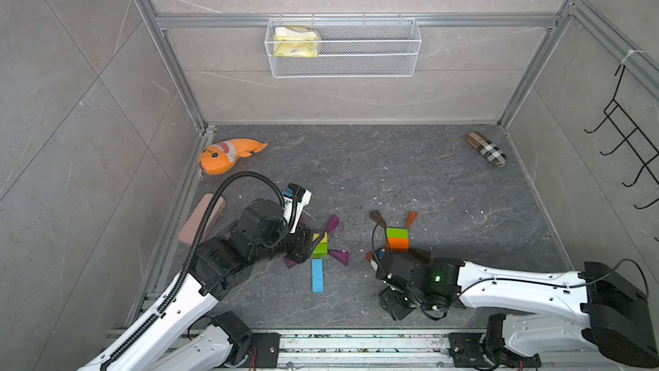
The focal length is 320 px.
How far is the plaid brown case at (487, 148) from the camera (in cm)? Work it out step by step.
Edge pixels: (469, 132), (505, 165)
Actual size ~ 16.6 cm
Apparent size = sqrt((505 - 469)**2 + (165 - 132)**2) = 49 px
Depth = focal length * actual size / apparent size = 320 * 16.6 / 49 = 108.4 cm
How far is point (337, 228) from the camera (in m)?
0.95
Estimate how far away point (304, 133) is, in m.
1.20
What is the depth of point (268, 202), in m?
0.56
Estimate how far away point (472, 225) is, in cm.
95.9
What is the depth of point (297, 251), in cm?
62.6
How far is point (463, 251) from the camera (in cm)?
91.6
